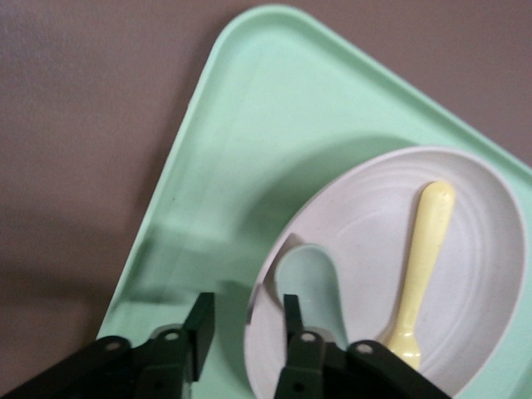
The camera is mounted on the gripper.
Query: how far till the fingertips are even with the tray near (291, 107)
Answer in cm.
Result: 0.8 centimetres.
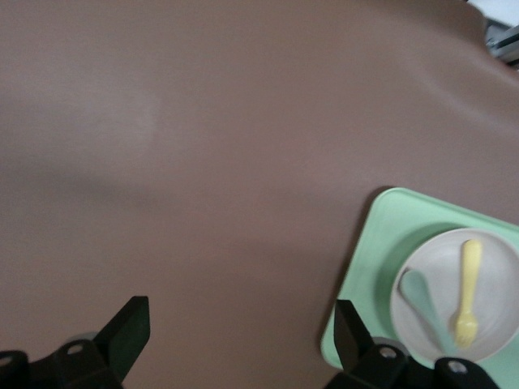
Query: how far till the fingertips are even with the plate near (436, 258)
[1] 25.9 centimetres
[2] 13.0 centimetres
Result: [1]
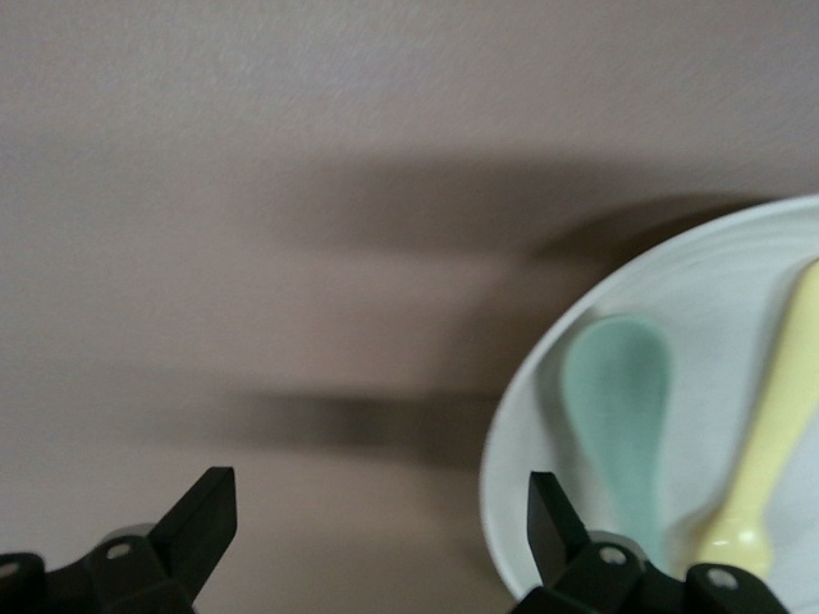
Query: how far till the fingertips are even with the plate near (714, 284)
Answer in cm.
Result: 0.8 centimetres.
